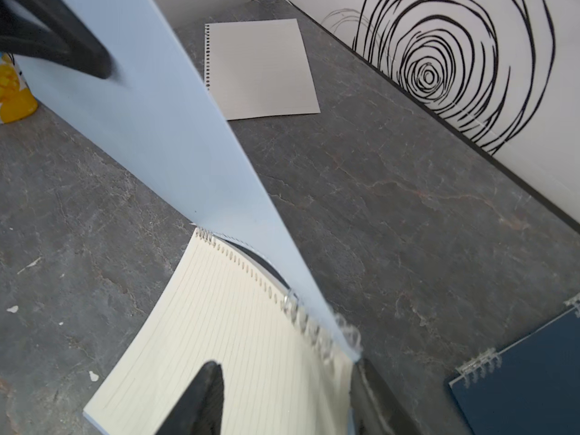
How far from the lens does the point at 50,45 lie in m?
0.12

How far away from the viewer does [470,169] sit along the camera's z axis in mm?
410

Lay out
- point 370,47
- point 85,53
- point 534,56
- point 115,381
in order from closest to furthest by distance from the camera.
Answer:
point 85,53, point 115,381, point 534,56, point 370,47

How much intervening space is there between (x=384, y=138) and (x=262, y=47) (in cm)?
27.4

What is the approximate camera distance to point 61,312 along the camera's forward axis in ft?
1.04

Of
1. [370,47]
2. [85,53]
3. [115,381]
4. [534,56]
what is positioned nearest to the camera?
[85,53]

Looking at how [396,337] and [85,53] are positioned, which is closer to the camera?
[85,53]

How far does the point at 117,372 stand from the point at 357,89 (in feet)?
1.53

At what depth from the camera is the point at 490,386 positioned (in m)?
0.29

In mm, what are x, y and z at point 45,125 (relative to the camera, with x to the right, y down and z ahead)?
(-358, -126, 439)

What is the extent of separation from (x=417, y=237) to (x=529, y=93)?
0.742ft

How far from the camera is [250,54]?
523mm

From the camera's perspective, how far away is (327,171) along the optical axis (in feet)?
1.33

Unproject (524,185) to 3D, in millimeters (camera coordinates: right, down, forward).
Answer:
(320, -42, 420)

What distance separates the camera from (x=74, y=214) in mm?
371

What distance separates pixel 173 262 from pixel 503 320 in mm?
351

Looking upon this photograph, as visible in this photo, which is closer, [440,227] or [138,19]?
[138,19]

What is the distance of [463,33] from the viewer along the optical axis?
0.41m

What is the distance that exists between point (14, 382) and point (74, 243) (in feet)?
0.43

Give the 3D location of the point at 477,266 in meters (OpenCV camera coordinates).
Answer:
(0.209, 0.049, 0.346)

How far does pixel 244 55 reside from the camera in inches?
20.52

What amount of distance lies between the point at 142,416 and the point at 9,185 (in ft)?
1.07

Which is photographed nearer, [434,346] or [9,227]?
[434,346]
